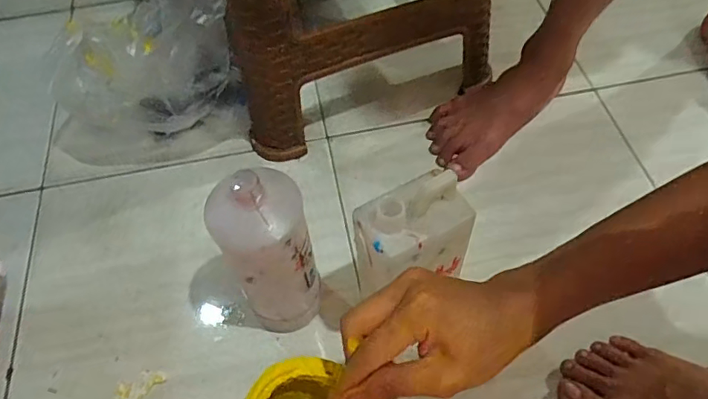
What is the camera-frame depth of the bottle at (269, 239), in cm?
50.7
